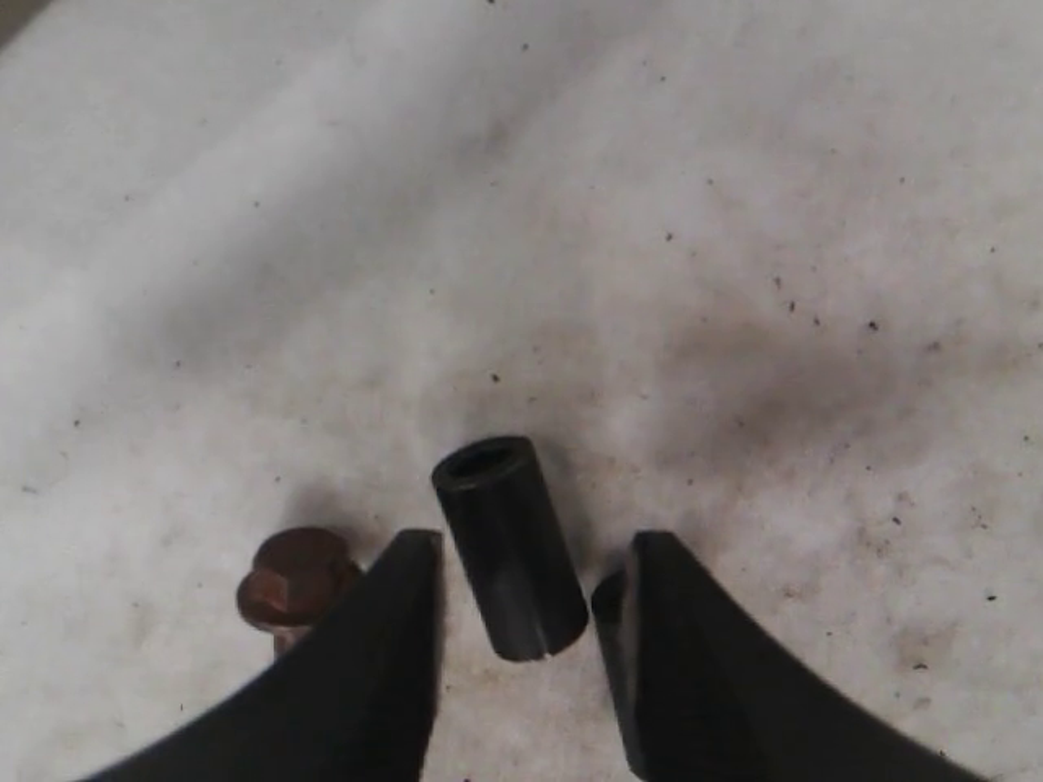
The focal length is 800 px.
Q1. What's the black sleeve at <509, 546>'s width?
A1. 0.7 inches

Q2. Can you estimate how long the black sleeve at <509, 546> is?
A2. 1.5 inches

Q3. Estimate the camera's range to the white bench cover at <734, 245>.
A3. 5.3 inches

Q4. What's the camera's distance to the loose copper bolt at <295, 582>?
A4. 5.1 inches

